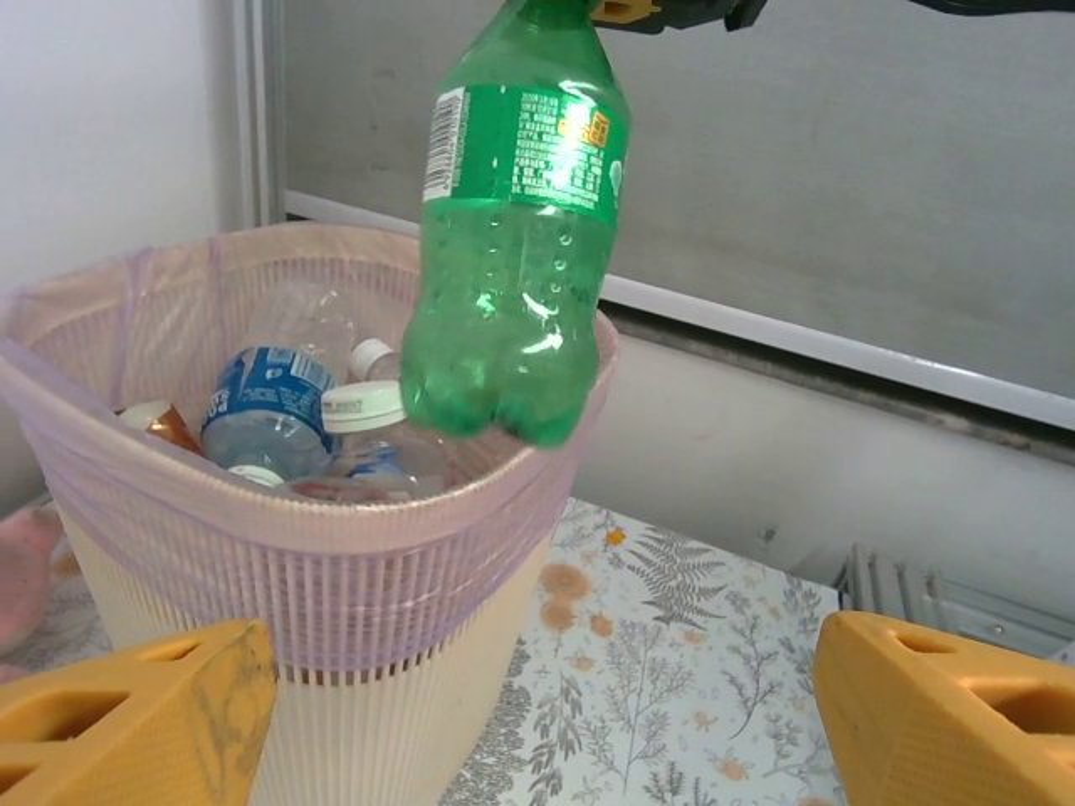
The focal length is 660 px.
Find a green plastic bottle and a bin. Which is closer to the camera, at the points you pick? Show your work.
Green plastic bottle: at (528, 141), depth ~ 18.7 cm
Bin: at (393, 603), depth ~ 23.2 cm
Compare the depths: 18.7 < 23.2
Closer: green plastic bottle
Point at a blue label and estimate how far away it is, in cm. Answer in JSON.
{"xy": [266, 378], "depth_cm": 32.8}
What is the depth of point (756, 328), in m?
0.679
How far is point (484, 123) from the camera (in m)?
0.188
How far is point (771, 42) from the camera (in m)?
0.566
